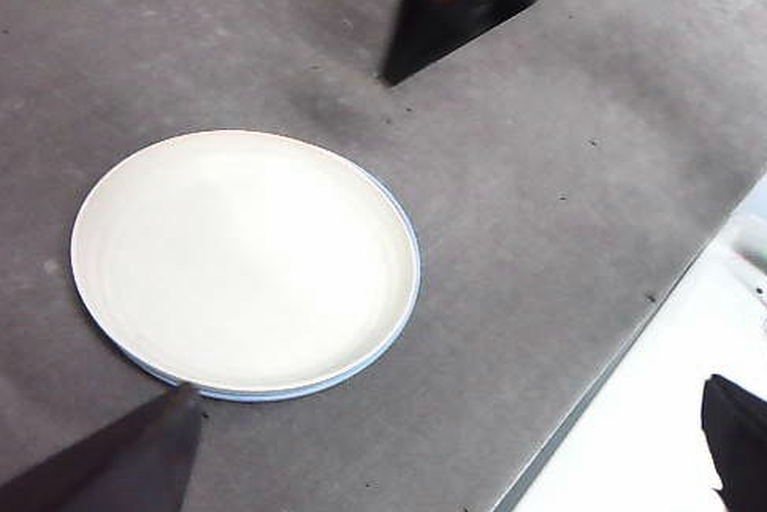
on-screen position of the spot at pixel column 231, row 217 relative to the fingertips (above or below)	above
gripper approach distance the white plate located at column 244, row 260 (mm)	327
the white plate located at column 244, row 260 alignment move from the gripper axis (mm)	138 left and 115 down
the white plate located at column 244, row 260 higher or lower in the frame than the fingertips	higher
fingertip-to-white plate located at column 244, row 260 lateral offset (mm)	138 left
